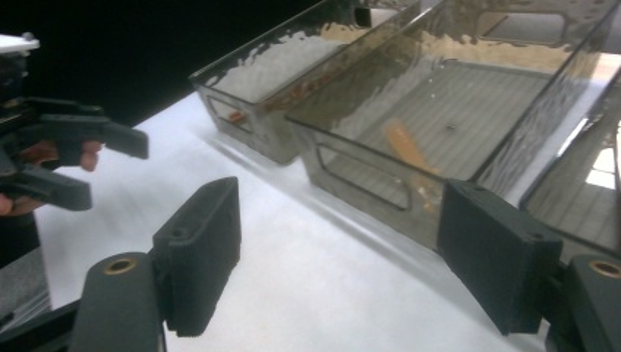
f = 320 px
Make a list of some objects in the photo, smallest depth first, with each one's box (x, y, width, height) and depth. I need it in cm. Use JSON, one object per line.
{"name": "clear gray plastic bin", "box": [521, 72, 100, 191], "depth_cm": 22.5}
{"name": "orange elongated object", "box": [385, 120, 54, 94], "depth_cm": 29.2}
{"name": "clear gray plastic bin", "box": [287, 0, 331, 248], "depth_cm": 34.7}
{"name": "clear gray plastic bin", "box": [189, 0, 231, 164], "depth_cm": 44.1}

